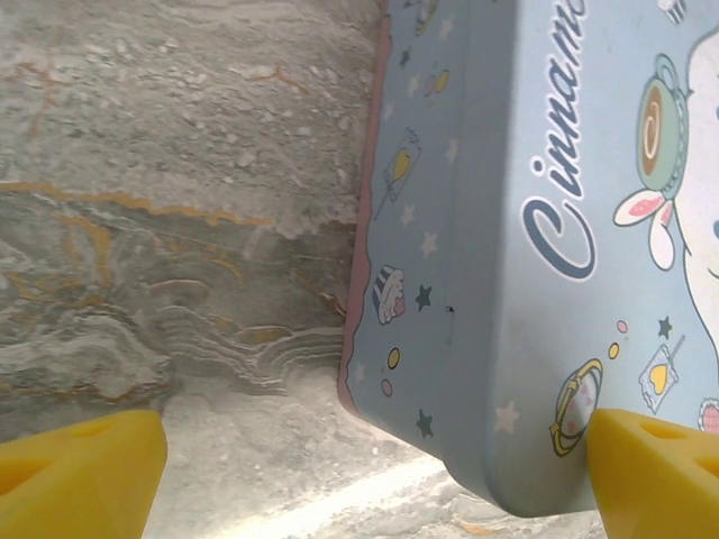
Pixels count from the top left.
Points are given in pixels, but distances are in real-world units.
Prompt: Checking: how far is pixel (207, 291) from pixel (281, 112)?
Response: 6.3 cm

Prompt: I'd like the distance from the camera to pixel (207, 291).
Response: 13.2 cm

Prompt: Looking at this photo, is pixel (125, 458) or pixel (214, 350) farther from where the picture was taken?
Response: Pixel (214, 350)

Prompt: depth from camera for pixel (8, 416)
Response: 10.8 cm

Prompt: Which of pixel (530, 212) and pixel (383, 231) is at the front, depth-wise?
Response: Pixel (530, 212)

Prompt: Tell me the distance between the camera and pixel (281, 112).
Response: 14.6 cm

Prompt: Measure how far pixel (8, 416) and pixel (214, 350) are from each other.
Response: 5.1 cm

